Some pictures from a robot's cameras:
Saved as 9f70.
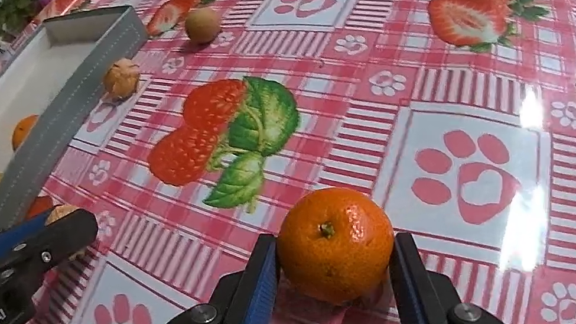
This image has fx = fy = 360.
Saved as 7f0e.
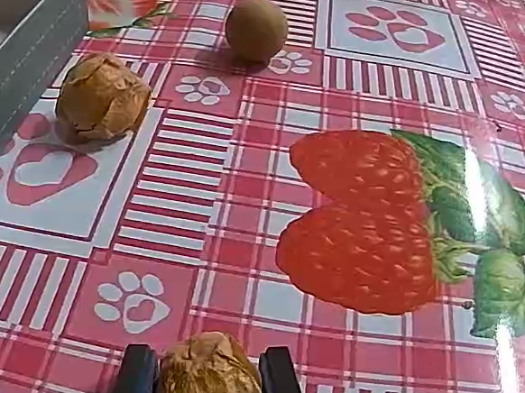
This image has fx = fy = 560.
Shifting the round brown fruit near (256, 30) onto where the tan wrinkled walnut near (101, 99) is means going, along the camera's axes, 52 mm to the left, 35 mm down and 34 mm back.
